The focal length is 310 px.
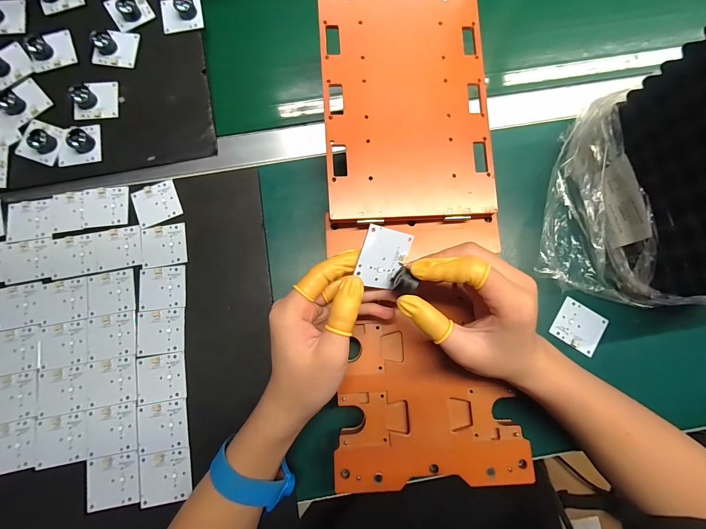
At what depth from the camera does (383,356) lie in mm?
280

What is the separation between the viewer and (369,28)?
297 millimetres

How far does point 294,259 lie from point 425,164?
0.165 m

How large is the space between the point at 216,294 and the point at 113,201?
0.502 feet

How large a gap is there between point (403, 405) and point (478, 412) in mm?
66

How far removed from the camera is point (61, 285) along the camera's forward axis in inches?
12.33

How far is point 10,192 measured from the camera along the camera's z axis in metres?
0.347

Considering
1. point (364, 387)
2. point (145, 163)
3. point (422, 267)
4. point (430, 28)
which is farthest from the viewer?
point (145, 163)

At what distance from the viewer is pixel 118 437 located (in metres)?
0.287

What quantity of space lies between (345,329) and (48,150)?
1.273ft

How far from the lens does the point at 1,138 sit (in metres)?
0.338

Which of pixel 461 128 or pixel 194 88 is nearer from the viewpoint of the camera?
pixel 461 128

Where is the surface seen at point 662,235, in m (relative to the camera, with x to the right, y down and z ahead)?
(0.278, -0.026, 0.275)

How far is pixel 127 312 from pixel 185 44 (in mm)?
314

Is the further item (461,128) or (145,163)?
(145,163)

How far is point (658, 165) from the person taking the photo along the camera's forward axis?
274mm

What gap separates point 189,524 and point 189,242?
0.803 feet

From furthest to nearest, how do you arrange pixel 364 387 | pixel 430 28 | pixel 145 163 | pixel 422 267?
pixel 145 163
pixel 430 28
pixel 364 387
pixel 422 267

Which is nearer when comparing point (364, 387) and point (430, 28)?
point (364, 387)

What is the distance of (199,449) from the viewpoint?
29.2cm

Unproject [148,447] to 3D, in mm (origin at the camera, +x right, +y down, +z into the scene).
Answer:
(-191, 171, 287)

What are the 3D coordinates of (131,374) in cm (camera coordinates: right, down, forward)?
(-21.7, 10.8, 30.0)

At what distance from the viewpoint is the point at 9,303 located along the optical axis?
0.307 meters
